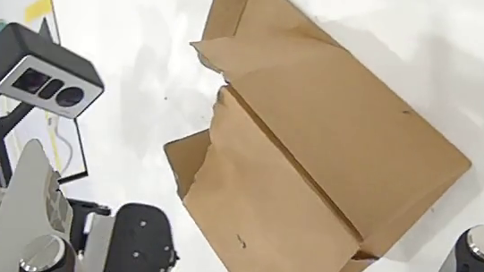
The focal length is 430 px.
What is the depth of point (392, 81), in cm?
20.5
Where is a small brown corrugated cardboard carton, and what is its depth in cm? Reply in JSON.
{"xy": [312, 166], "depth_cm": 14.6}
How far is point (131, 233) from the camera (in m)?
0.253
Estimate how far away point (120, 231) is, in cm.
25.2
